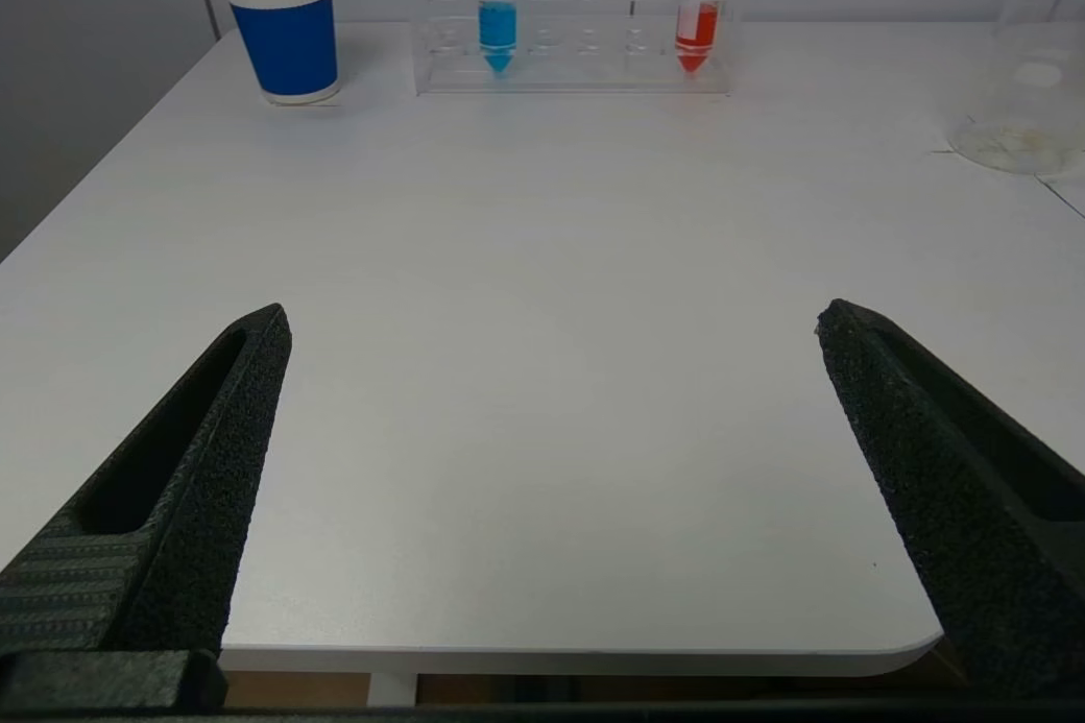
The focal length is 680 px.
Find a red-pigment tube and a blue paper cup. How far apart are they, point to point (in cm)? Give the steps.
Red-pigment tube: pixel (695, 29), depth ≈ 50.0 cm
Blue paper cup: pixel (287, 34), depth ≈ 47.5 cm
Offset across the image ≈ 29.7 cm
Depth offset = 50.0 − 47.5 = 2.5 cm
Total distance = √(offset across the image² + depth offset²) = √(29.7² + 2.5²) = 29.8 cm
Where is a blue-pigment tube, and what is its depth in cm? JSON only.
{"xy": [497, 29], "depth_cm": 50.9}
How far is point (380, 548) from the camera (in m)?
0.236
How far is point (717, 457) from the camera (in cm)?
26.2
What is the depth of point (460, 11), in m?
0.540
